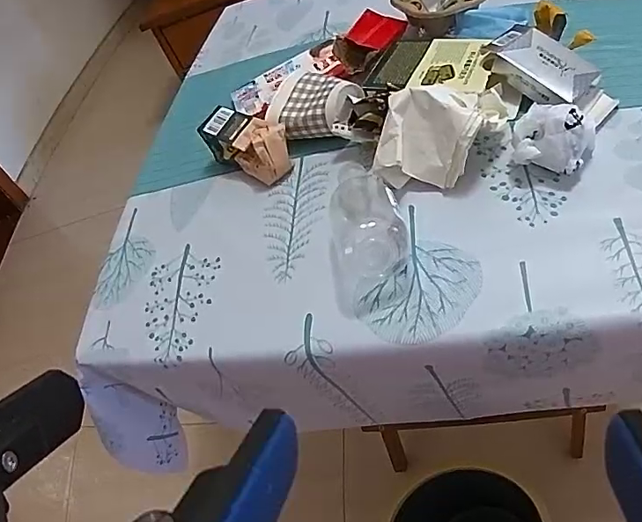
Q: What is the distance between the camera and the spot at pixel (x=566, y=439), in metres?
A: about 0.862 m
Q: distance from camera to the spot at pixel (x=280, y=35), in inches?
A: about 28.0 in
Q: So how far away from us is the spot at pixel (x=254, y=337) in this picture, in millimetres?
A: about 427 mm
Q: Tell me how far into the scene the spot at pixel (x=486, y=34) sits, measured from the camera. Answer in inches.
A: about 20.4 in
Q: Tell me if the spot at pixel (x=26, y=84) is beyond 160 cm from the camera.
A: yes
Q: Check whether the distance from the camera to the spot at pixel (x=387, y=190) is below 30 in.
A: yes
